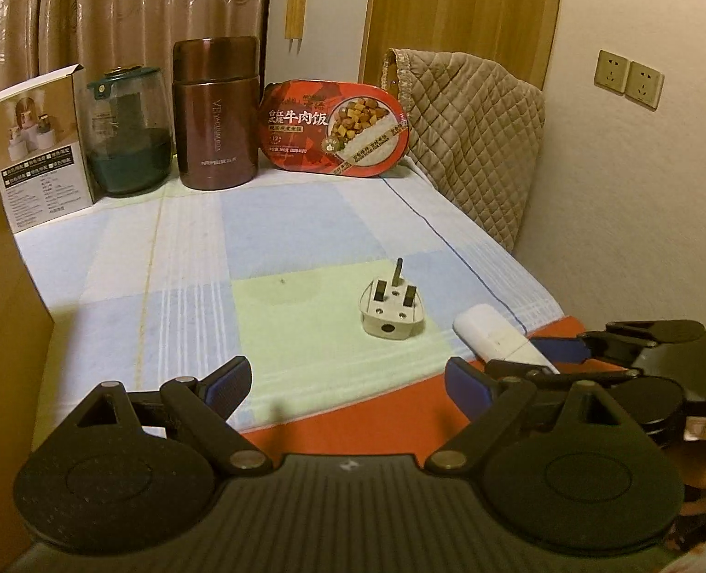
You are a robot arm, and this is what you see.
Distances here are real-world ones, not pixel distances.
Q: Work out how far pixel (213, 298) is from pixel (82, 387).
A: 13.0 centimetres
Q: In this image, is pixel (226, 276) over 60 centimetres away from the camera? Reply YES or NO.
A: NO
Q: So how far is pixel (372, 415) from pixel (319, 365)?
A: 5.0 centimetres
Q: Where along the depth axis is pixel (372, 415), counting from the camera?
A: 20.4 centimetres
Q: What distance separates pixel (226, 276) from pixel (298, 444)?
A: 16.2 centimetres
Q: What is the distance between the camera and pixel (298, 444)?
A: 18.3 centimetres
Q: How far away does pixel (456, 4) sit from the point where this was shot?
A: 45.5 centimetres
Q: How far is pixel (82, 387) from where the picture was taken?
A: 17.7 centimetres
